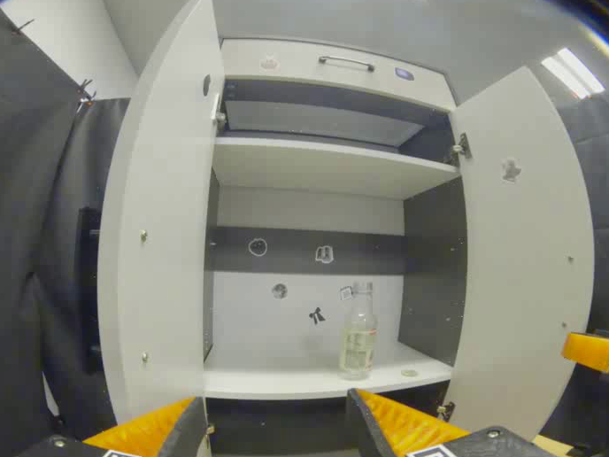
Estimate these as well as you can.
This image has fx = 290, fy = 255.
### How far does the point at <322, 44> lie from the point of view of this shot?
20 in.

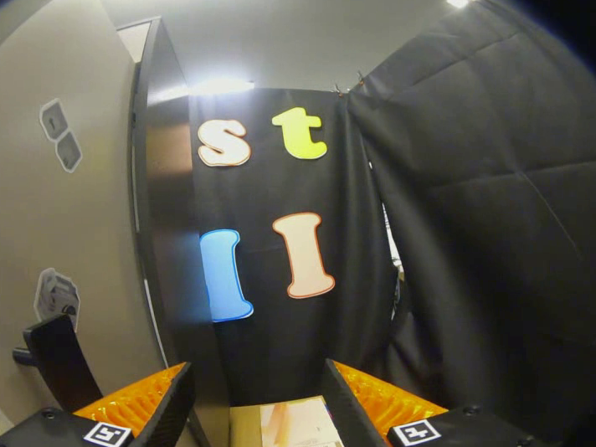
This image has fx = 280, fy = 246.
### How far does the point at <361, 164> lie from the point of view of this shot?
40 in.

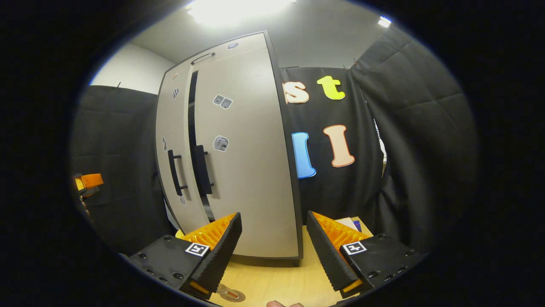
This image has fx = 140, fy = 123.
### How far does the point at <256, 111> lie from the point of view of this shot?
12 in.

